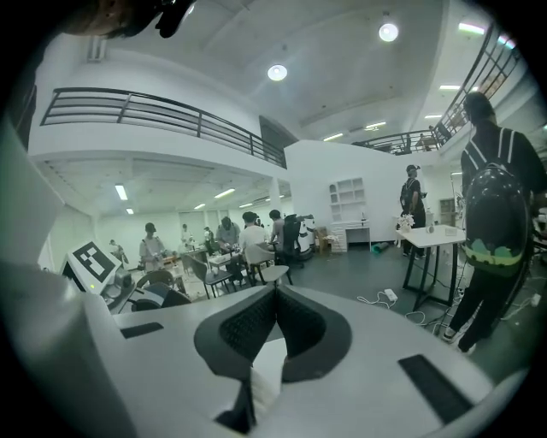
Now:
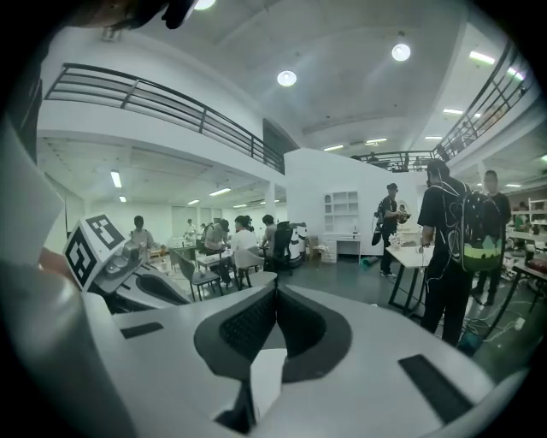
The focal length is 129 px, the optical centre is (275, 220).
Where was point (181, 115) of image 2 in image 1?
[177, 121]
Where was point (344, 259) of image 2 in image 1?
[355, 247]
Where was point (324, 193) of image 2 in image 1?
[328, 183]
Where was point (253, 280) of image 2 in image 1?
[265, 275]
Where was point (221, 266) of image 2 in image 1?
[233, 264]
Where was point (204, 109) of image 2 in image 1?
[199, 114]
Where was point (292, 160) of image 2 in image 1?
[293, 153]
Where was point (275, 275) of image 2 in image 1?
[287, 268]
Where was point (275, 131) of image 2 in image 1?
[272, 126]
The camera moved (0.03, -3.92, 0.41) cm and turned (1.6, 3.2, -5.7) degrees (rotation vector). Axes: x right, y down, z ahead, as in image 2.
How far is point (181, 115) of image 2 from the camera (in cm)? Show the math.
In image 1: (177, 121)
Lens distortion: too large to triangulate
Depth: about 187.3 cm
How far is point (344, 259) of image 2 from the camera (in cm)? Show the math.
In image 1: (355, 247)
Lens distortion: too large to triangulate
Depth: about 356.1 cm
